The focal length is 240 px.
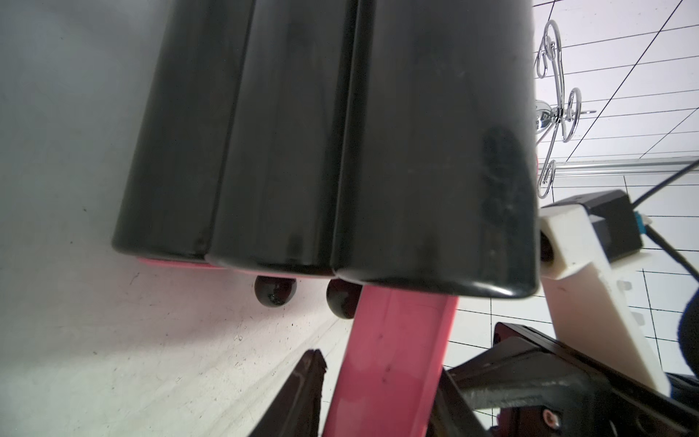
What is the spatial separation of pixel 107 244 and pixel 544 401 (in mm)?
215

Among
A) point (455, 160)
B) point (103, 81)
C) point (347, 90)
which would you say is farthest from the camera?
point (103, 81)

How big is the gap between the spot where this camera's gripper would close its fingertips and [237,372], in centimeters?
15.7

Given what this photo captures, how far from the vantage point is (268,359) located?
0.762ft

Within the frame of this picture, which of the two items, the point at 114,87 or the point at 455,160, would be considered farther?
the point at 114,87

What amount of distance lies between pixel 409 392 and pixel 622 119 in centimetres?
78.3

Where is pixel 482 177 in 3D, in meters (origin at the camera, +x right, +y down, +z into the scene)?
(0.032, -0.010, 0.063)

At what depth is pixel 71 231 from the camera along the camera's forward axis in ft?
0.353

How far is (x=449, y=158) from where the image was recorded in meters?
0.064

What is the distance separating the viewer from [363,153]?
0.240 feet

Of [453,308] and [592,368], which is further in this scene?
[592,368]

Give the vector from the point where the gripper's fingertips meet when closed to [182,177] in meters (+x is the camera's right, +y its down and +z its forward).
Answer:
(-0.070, -0.066, 0.002)

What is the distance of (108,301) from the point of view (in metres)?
0.120

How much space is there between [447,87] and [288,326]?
0.258 m

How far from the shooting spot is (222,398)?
18.5 cm

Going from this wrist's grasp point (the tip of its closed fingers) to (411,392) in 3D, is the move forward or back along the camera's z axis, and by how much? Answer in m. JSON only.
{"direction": "back", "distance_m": 0.027}

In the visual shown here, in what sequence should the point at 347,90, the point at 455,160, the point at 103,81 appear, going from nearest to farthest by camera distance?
1. the point at 455,160
2. the point at 347,90
3. the point at 103,81

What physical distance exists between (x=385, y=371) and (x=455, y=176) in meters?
0.055

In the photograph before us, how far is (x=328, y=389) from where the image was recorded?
13.65 inches

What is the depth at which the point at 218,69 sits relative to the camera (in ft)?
0.333

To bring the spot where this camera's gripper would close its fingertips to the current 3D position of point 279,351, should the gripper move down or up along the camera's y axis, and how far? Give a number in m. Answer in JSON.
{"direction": "down", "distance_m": 0.076}

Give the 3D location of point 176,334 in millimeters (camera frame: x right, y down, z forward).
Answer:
(-113, 67, 151)

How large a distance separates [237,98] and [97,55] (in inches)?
3.18

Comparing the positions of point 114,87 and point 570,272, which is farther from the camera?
point 114,87

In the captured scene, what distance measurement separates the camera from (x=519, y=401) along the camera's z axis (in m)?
0.109

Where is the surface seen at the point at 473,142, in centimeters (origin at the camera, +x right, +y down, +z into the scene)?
(3.0, -1.9, 6.5)

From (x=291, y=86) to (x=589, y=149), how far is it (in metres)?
0.852
